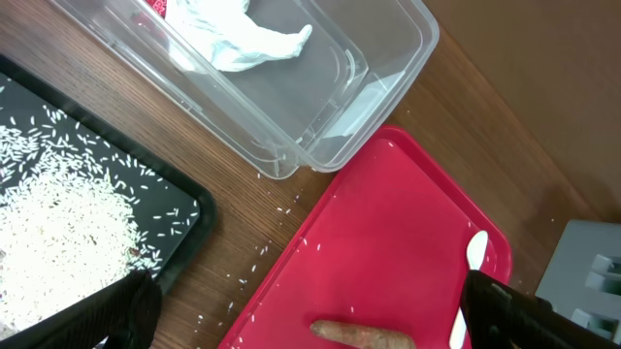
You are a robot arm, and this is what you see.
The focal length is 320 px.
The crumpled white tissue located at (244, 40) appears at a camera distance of 30.4 centimetres.
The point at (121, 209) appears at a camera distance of 27.1 centimetres.
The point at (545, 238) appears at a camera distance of 49.2 centimetres.
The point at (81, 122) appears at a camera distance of 26.3 centimetres.
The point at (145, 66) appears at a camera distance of 28.7 centimetres.
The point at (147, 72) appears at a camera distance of 28.7 centimetres.
